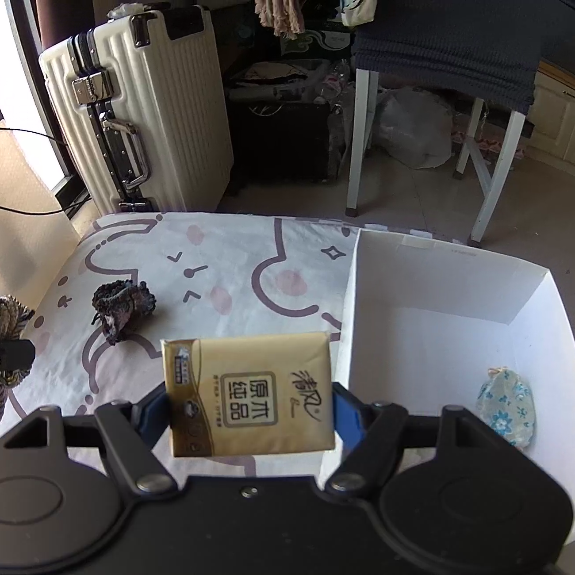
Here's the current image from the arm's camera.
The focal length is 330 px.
(1) Any idea how wide the tan tissue pack is?
Solution: 61 mm
(2) Find the depth of the white box at (435, 312).
Solution: 390 mm
(3) Which one's further back, the blue floral pouch or the tan tissue pack?
Solution: The blue floral pouch
